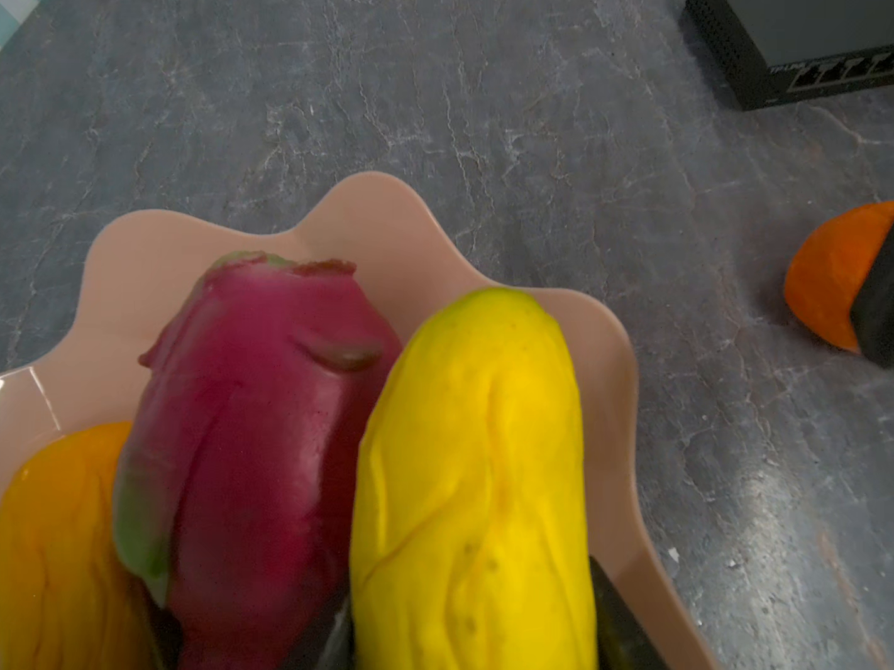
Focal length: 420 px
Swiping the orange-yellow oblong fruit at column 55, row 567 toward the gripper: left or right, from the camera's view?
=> right
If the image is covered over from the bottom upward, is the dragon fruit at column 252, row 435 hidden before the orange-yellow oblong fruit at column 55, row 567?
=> no
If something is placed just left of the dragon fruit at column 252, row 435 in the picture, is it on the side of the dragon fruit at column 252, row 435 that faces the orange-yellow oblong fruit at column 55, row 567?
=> yes
